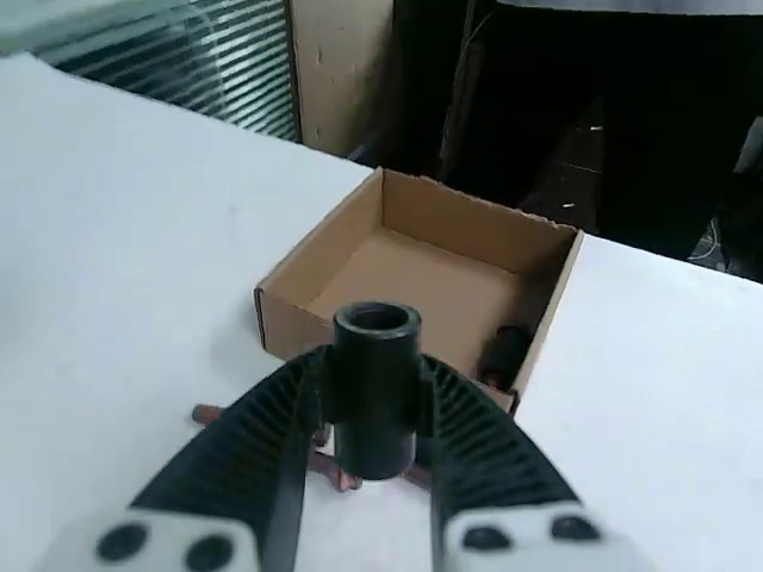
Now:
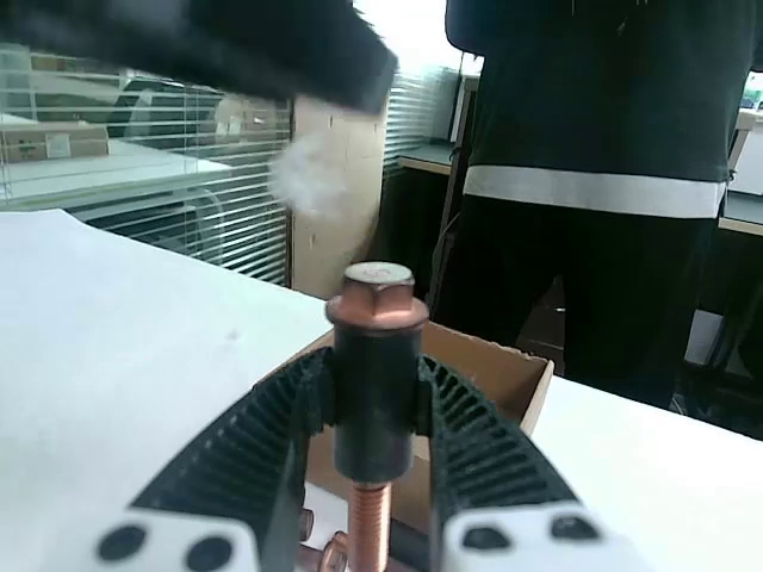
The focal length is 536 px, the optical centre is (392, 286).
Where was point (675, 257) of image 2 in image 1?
[735, 73]
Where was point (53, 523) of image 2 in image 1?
[80, 435]
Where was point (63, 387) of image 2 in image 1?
[70, 282]
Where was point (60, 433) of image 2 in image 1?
[73, 335]
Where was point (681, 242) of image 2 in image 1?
[745, 54]
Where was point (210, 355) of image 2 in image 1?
[215, 233]
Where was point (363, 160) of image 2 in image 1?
out of view
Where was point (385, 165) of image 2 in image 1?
out of view
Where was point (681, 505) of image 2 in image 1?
[706, 380]
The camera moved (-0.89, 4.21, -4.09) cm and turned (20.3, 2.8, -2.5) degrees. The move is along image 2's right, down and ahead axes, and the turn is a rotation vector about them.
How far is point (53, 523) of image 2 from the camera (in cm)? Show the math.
In image 1: (80, 435)
Lens distortion: small
With the camera's turn undone = (80, 435) rotated by (-20.3, -2.8, 2.5) degrees = (-32, 664)
Parallax in y = 664 - 523 = 141 px
Pixels from centre = 664 - 286 = 378 px
Depth = (focal length × move down - pixels from centre × move ahead) / parallax = (536 × 4.21 - 378 × (-4.09)) / 141 = (2256.56 - (-1546.02)) / 141 = 3802.58 / 141 = 27.0 cm
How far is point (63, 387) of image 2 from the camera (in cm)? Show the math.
In image 1: (70, 282)
Lens distortion: small
With the camera's turn undone = (70, 282) rotated by (-20.3, -2.8, 2.5) degrees = (9, 466)
Parallax in y = 466 - 387 = 79 px
Pixels from centre = 466 - 286 = 180 px
Depth = (focal length × move down - pixels from centre × move ahead) / parallax = (536 × 4.21 - 180 × (-4.09)) / 79 = (2256.56 - (-736.2)) / 79 = 2992.76 / 79 = 37.9 cm
